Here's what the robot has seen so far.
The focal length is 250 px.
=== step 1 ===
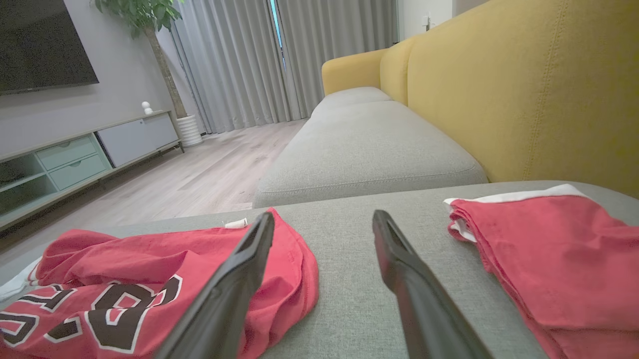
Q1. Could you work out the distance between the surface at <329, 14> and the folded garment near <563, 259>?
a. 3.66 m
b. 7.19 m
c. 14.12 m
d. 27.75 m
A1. a

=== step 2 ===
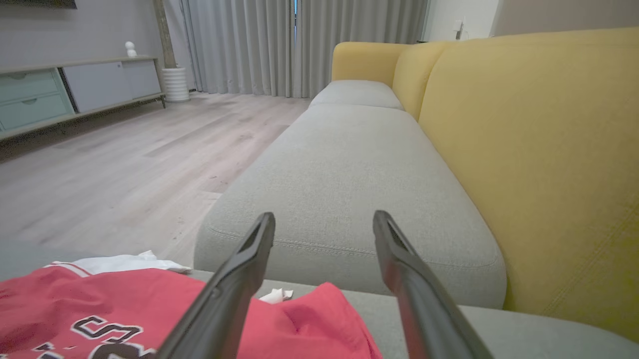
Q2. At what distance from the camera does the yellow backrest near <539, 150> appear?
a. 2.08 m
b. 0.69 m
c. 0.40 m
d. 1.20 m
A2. c

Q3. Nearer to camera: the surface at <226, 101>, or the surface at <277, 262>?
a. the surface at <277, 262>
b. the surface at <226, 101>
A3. a

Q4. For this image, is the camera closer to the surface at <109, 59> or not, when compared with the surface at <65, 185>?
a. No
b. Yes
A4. a

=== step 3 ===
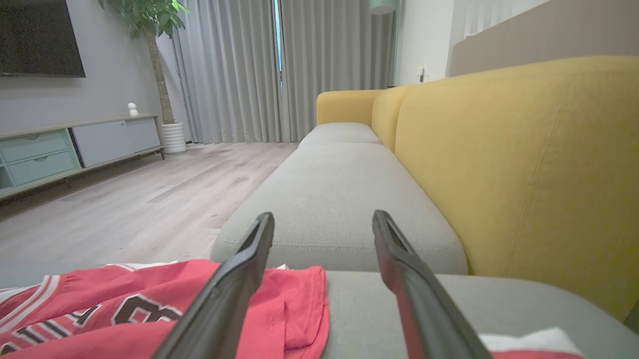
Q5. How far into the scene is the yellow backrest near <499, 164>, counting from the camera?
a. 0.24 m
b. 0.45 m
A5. b

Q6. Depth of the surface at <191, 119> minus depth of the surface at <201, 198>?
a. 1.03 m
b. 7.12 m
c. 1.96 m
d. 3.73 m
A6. c

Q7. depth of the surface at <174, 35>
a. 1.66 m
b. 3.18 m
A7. b

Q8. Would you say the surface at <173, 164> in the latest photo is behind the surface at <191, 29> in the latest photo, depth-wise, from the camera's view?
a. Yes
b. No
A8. b

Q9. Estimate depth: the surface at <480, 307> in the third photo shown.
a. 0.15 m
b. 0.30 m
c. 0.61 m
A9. b

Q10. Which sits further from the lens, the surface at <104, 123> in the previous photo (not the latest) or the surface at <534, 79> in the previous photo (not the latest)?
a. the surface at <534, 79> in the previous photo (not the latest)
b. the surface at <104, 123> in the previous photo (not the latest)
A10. b

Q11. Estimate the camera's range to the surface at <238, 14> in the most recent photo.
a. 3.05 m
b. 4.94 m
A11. a

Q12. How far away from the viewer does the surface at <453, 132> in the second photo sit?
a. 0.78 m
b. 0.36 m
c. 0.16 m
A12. a

